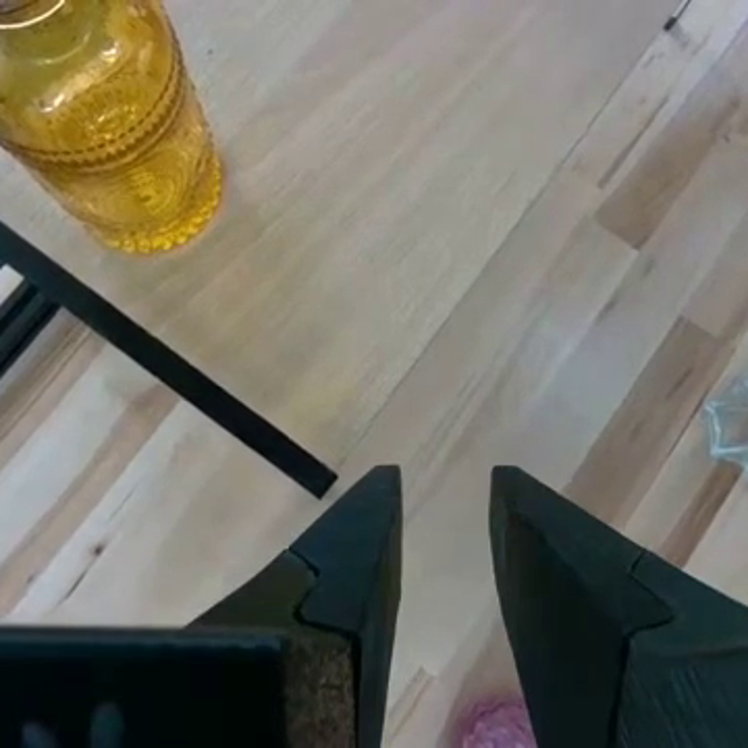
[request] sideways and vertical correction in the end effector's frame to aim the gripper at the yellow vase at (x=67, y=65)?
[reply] 9.9 cm left / 7.4 cm up
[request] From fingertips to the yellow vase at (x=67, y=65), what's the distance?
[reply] 16.0 cm
